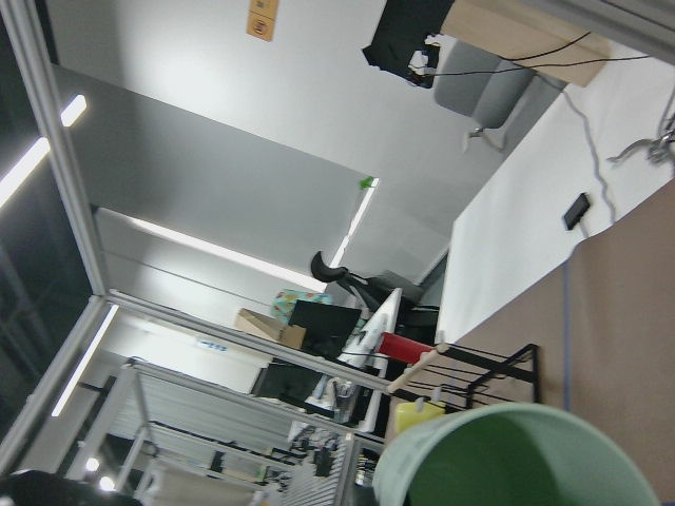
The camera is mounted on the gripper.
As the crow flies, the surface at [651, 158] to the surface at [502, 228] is 516 mm.
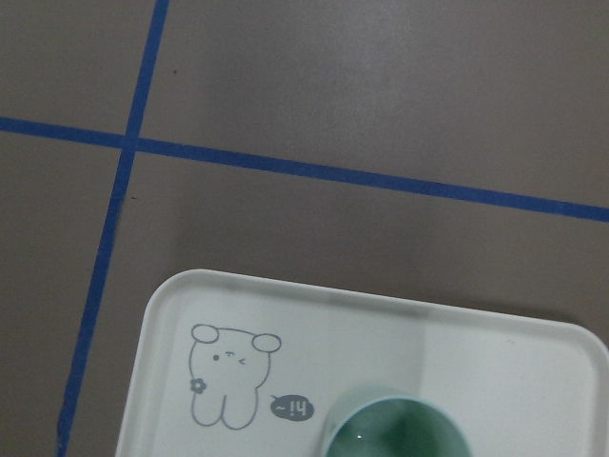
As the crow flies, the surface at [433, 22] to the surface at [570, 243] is 188 mm.
